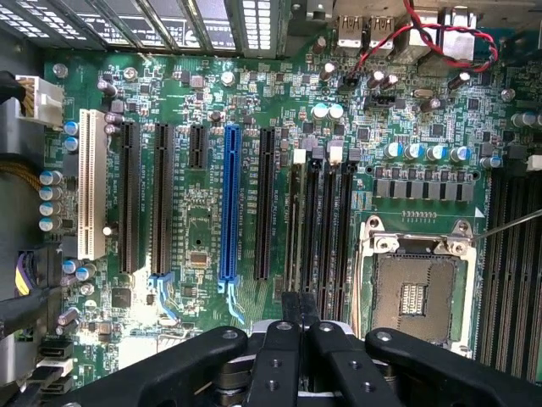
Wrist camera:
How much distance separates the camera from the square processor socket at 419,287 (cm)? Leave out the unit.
20.6
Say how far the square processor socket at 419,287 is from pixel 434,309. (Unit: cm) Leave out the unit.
1.8
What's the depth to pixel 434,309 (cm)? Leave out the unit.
20.7
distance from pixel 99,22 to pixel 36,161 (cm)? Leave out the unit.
9.0
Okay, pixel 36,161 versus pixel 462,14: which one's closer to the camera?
pixel 462,14
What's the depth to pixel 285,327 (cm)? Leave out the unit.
11.3
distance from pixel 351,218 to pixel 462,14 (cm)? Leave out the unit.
12.0
